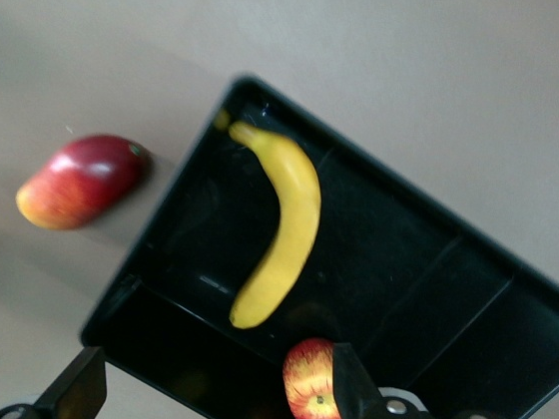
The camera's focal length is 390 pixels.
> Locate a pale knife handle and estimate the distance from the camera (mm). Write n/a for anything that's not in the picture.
n/a
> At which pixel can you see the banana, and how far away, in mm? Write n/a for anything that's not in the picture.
column 282, row 218, 324 mm
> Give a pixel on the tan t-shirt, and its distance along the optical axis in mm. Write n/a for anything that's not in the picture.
n/a
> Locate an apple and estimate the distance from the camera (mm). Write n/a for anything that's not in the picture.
column 313, row 399, 343 mm
